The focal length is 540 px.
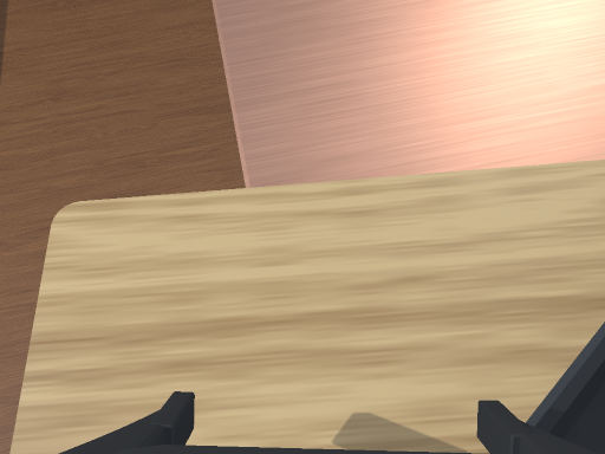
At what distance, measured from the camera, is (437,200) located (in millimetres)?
218

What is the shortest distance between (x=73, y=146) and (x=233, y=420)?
1303 mm

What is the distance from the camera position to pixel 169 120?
1360 mm

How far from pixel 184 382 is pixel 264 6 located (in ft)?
0.641

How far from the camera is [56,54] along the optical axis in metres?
1.489

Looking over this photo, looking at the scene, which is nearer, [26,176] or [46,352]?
[46,352]

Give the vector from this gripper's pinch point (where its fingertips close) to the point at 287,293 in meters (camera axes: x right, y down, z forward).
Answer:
(-0.015, -0.027, 0.052)

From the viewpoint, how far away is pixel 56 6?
5.200 feet

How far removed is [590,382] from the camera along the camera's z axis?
17.9 cm

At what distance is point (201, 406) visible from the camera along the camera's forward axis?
0.184 meters

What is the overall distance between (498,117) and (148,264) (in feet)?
0.537

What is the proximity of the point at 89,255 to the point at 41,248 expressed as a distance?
3.628 feet

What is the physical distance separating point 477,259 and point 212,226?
105 millimetres

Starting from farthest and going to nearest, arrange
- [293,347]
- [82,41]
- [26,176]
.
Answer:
[82,41] > [26,176] > [293,347]

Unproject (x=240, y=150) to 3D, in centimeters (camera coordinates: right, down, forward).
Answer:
(-2.8, -3.4, 24.0)

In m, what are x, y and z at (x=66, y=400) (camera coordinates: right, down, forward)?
(-0.082, 0.060, 0.187)

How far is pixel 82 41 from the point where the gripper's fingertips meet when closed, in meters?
1.603

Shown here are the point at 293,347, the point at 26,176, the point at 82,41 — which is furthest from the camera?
the point at 82,41

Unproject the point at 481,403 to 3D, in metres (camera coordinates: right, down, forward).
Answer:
(0.049, 0.048, 0.147)

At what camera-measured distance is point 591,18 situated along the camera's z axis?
0.876 ft

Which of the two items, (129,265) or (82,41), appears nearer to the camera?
(129,265)

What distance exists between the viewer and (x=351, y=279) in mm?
203

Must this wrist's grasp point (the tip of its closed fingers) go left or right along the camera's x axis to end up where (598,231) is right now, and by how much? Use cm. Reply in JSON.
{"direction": "right", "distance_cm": 10.6}

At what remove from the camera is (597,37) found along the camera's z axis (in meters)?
0.261

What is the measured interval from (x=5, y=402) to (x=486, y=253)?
1.108 metres
